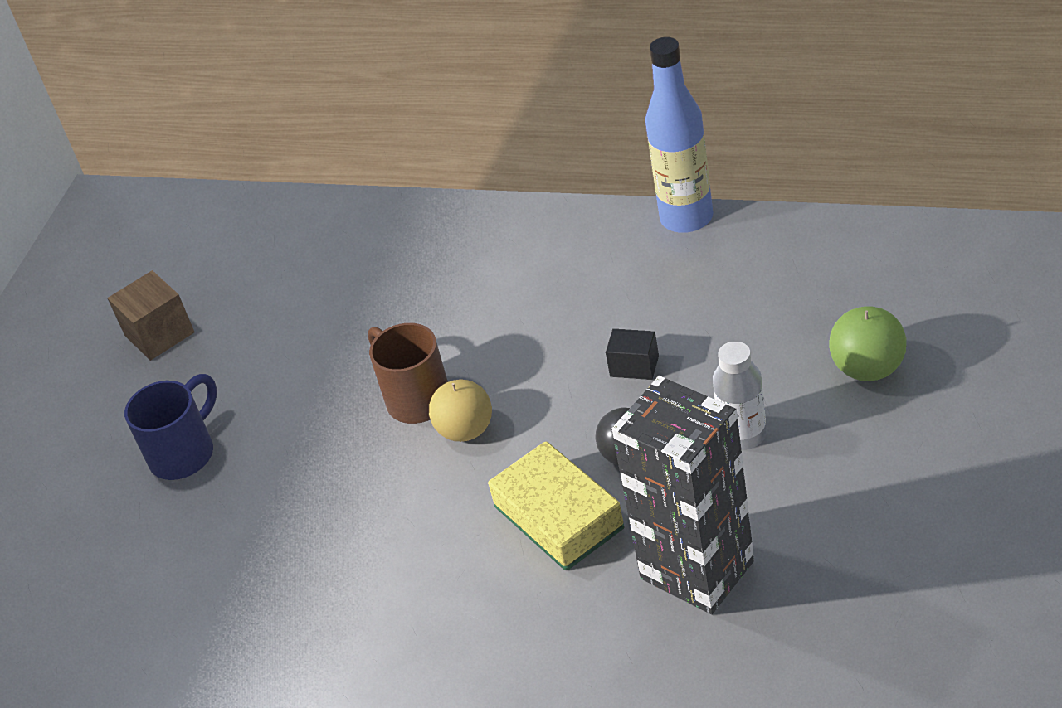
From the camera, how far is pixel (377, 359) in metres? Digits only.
1.78

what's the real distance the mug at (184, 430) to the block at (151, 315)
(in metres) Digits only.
0.19

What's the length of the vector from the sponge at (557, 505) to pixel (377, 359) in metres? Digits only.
0.27

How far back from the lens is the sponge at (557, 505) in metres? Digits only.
1.63

